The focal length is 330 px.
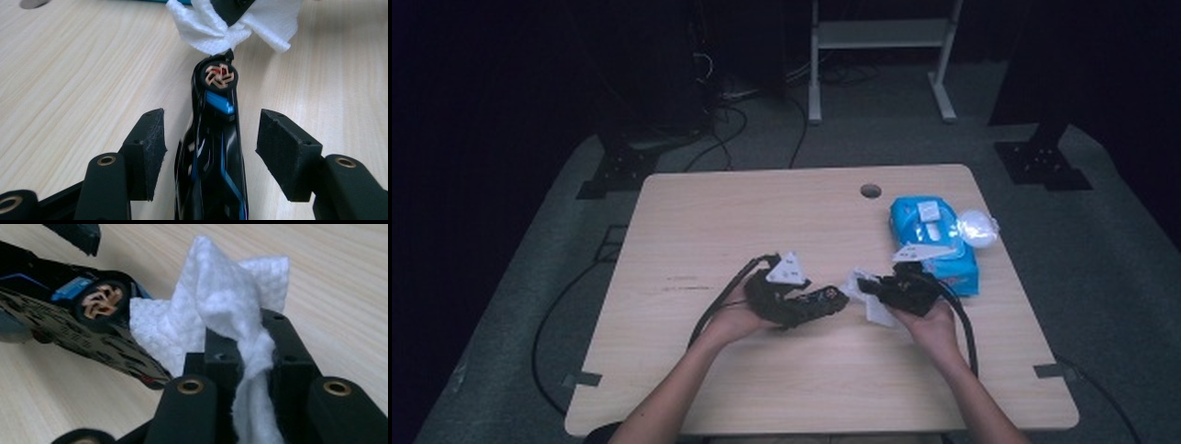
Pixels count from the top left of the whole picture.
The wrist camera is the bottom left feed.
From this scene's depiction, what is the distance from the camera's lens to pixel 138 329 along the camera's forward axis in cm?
9.7

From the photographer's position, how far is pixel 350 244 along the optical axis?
199 mm

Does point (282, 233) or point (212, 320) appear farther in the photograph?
point (282, 233)

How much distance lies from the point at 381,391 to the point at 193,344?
0.341ft

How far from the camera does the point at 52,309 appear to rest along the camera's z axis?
0.467ft

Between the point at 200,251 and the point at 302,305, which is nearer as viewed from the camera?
the point at 200,251

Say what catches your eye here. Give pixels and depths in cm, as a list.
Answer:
- crumpled white wipe [224,299]: 8.5 cm

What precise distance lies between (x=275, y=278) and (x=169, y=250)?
0.514 feet

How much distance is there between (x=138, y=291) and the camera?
125mm

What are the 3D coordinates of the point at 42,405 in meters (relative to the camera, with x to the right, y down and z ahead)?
(-0.084, 0.040, 0.189)

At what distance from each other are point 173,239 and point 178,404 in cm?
19.9

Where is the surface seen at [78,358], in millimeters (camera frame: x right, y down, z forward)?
(-70, 14, 202)

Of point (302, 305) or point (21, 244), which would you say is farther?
point (21, 244)

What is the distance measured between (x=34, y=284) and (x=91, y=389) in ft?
0.225

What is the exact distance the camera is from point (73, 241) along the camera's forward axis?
0.524 feet

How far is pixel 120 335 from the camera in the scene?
4.73 inches

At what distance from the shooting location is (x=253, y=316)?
0.289 feet

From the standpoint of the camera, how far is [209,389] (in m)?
0.069
